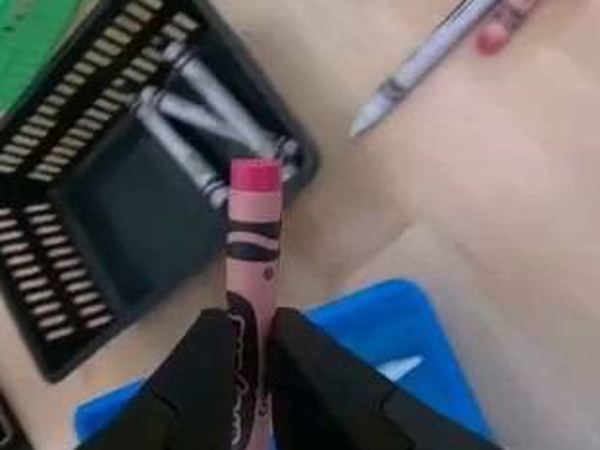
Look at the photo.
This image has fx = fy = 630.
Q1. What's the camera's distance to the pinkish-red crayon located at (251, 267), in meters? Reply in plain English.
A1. About 0.103 meters.

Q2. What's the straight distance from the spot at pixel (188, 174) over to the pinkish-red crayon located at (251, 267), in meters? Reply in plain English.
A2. I'd say 0.189 meters.

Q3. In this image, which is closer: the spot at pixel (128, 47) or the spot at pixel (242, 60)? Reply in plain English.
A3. Looks like the spot at pixel (242, 60).

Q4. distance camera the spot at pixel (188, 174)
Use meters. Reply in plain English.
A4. It's roughly 0.284 meters from the lens.

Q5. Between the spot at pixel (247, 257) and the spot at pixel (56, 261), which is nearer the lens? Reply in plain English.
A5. It's the spot at pixel (247, 257).

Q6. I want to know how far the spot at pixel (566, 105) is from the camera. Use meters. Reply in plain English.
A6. 0.228 meters or so.

